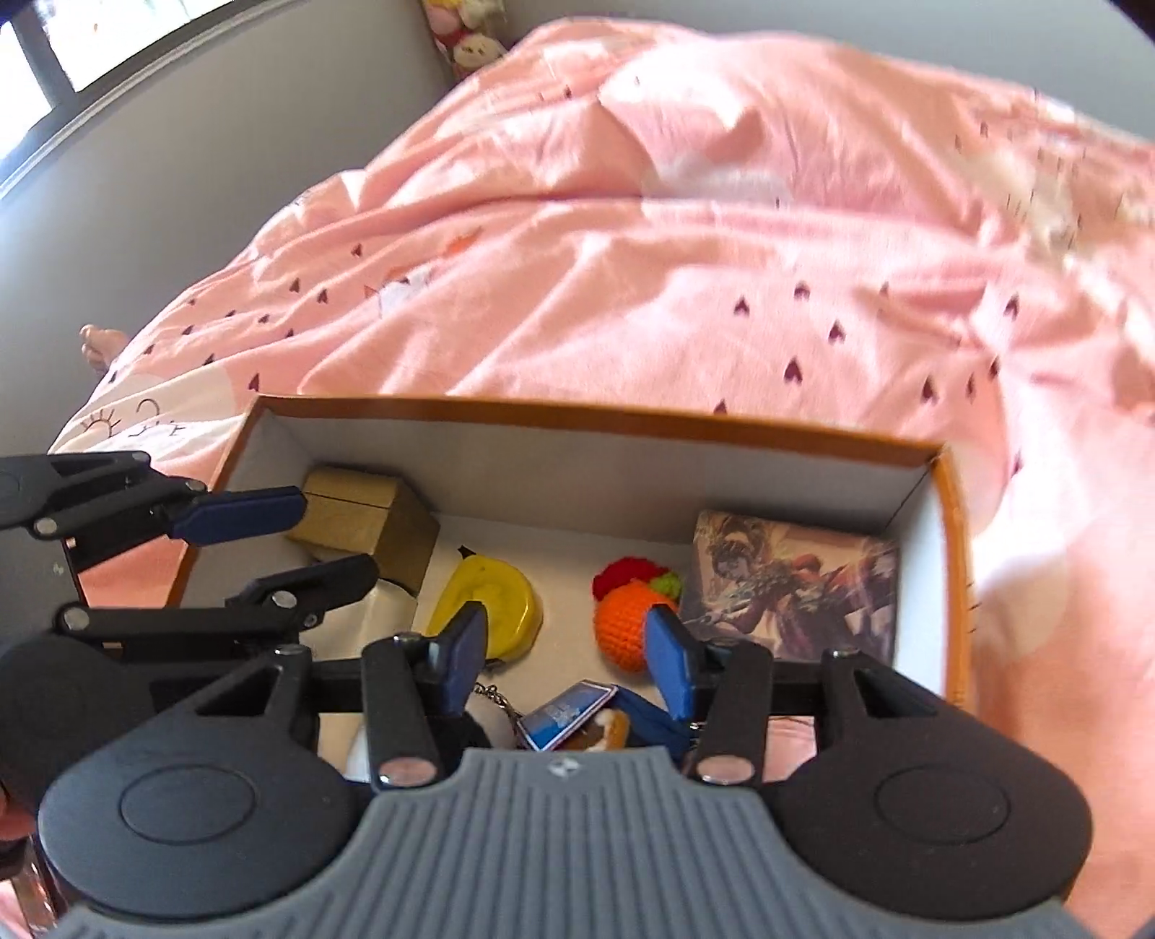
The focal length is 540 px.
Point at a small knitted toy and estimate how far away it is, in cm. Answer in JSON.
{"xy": [632, 585], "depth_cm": 24.0}
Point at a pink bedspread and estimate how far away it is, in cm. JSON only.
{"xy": [776, 226], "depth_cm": 36.2}
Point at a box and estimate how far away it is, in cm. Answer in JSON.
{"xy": [555, 490], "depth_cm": 24.5}
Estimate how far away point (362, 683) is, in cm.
7.8
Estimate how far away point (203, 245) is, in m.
1.04
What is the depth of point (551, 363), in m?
0.30
